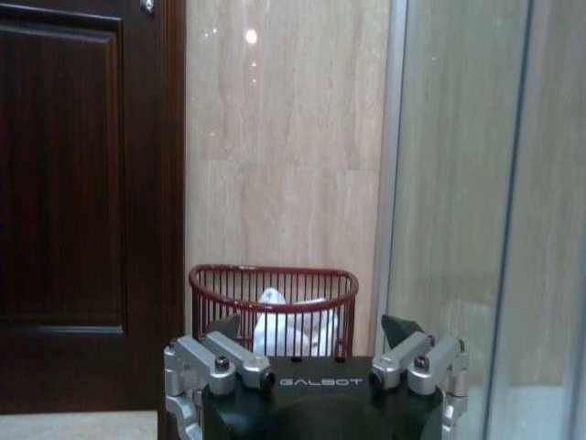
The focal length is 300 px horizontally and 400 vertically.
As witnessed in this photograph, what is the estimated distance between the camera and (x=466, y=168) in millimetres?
505

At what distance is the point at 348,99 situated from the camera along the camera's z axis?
29.12 inches

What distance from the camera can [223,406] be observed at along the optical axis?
12.0 cm

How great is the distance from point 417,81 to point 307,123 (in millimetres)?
265

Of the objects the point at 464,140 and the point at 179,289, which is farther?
the point at 179,289

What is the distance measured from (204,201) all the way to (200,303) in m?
0.189

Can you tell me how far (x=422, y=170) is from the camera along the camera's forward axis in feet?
2.150

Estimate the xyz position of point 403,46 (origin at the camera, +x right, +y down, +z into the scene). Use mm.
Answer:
(252, -320, 708)

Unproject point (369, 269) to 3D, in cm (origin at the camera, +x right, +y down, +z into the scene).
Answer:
(18.9, 8.7, 78.2)

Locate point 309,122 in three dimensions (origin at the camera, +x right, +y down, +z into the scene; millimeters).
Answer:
(31, -191, 735)

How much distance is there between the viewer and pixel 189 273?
2.193 feet

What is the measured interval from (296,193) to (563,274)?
0.518m

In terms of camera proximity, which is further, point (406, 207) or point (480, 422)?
point (406, 207)

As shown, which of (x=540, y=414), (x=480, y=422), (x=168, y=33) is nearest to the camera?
(x=540, y=414)

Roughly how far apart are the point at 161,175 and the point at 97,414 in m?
0.593

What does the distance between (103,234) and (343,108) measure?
0.689 metres

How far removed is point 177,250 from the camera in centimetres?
71.1

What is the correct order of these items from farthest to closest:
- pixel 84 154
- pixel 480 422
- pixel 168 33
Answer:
pixel 84 154, pixel 168 33, pixel 480 422

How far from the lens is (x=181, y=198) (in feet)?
2.298

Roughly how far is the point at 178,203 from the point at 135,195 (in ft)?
0.628

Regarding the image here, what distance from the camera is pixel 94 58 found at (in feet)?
2.490

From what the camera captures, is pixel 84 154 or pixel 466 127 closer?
pixel 466 127

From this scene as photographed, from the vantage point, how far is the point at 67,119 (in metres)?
0.766
